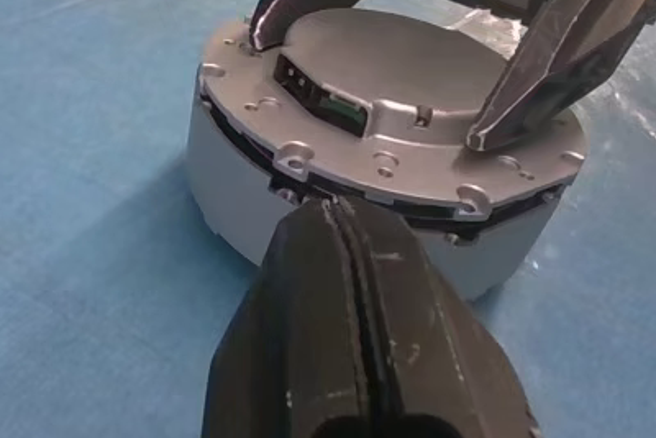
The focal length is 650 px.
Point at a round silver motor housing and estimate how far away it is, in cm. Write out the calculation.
Position in the image: (363, 105)
Endpoints: (192, 116), (570, 180)
Span in the image = √((570 − 192)² + (180 − 116)²) = 383 px
Real span ≈ 8.2 cm
Distance = focal length × real span ÷ span in the image = 650 × 8.2 ÷ 383 = 13.9 cm
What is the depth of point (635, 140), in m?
0.248
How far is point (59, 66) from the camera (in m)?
0.216
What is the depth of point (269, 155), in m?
0.133
